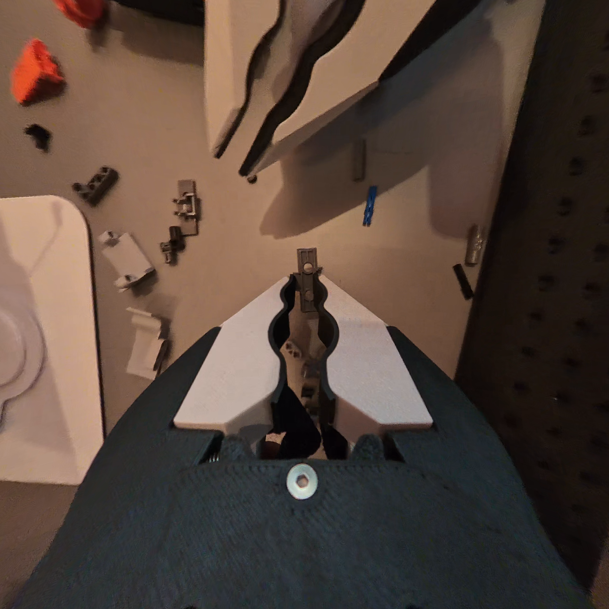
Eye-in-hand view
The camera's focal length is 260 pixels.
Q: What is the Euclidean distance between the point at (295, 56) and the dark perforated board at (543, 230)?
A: about 18.9 centimetres
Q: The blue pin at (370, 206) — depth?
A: about 16.7 centimetres
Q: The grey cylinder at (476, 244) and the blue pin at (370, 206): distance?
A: about 7.0 centimetres
